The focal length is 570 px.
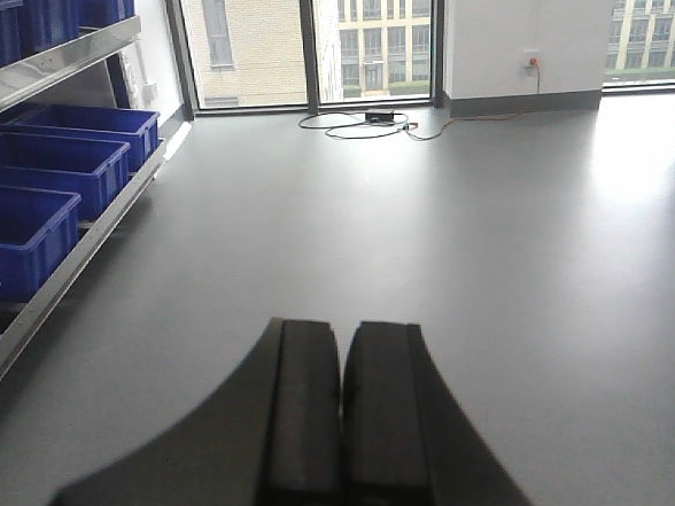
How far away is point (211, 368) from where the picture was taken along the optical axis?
59.29 inches

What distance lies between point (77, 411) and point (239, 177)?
154.6cm

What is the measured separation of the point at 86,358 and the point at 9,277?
0.988ft

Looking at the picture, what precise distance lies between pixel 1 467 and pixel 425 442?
4.768 feet

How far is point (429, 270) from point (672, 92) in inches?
100.16

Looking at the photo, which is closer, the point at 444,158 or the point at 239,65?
the point at 444,158

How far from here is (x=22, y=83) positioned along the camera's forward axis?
5.059 ft

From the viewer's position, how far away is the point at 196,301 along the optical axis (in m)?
1.796

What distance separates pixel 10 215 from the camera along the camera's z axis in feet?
5.486

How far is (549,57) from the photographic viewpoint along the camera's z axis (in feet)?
10.425

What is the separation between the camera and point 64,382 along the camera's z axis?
1493mm

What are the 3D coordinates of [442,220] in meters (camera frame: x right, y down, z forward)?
(0.400, -0.123, 2.165)

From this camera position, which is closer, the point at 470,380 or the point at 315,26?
the point at 470,380

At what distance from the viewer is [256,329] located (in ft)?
5.390

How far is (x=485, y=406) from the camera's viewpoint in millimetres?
1327

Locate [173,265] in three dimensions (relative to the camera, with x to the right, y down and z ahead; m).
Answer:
(-0.580, 0.044, 2.005)

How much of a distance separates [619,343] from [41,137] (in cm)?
199.3

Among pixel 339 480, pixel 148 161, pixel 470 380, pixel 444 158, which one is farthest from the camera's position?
pixel 444 158

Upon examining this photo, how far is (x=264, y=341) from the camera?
121 millimetres

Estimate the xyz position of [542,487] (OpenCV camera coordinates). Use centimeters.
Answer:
(39.9, 45.6, 113.5)

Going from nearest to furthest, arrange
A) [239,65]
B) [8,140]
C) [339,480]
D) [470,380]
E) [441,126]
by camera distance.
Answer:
[339,480]
[470,380]
[8,140]
[441,126]
[239,65]

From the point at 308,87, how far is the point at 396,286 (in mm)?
2171

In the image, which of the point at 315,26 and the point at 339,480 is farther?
the point at 315,26
